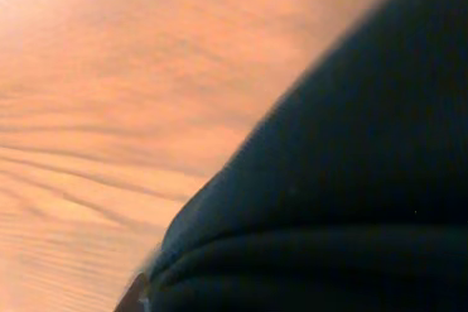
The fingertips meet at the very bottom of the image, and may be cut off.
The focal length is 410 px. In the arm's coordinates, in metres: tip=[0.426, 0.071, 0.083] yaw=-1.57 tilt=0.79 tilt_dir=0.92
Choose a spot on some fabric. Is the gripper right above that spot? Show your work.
Fabric: pixel (367, 201)
Spot straight below the gripper: (323, 243)
Offset right in the image ≈ 0.018 m
Offset up in the image ≈ 0.018 m
Image right, in the arm's axes = (cos(yaw), sin(yaw)) = (cos(-1.57), sin(-1.57)) = (0.001, -1.000)
Image up, in the arm's axes = (-sin(yaw), cos(yaw)) = (1.000, 0.001)
Move = offset right * image right + offset up * image up = 0.018 * (0.001, -1.000) + 0.018 * (1.000, 0.001) = (0.018, -0.018) m
Goal = tip + move = (0.426, 0.071) + (0.018, -0.018) = (0.444, 0.053) m
Distance to move = sqrt(0.018^2 + (-0.018)^2) = 0.025 m
Lined up (within 0.02 m)? 0.025 >= 0.02, so no
